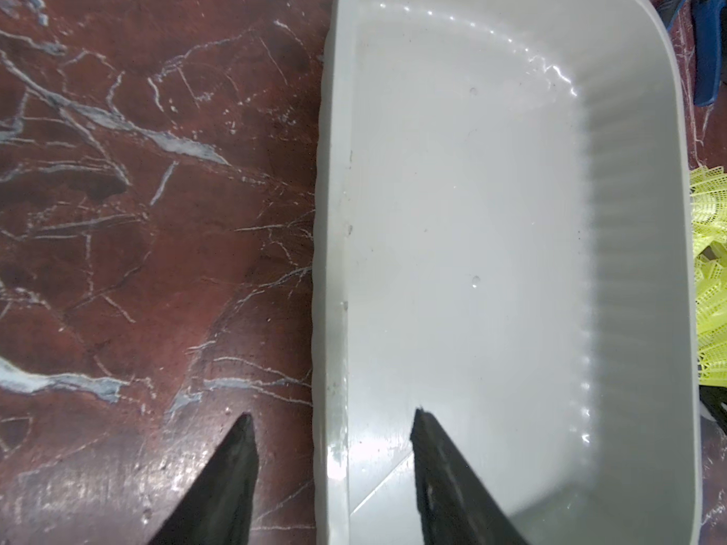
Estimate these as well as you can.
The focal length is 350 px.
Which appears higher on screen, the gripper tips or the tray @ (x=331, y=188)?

The tray @ (x=331, y=188)

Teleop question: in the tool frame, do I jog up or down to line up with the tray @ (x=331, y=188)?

up

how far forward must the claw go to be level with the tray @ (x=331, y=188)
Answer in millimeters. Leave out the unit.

57

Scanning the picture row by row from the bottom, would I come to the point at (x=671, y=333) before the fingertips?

No

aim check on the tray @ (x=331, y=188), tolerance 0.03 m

No

